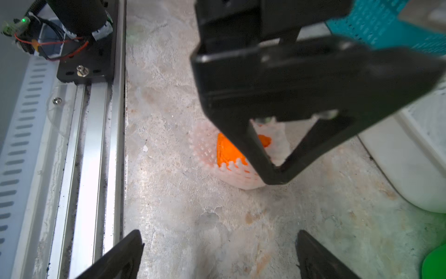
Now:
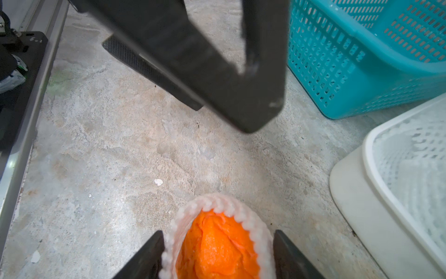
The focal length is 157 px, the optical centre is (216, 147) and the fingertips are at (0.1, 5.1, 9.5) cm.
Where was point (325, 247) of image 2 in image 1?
[346, 164]
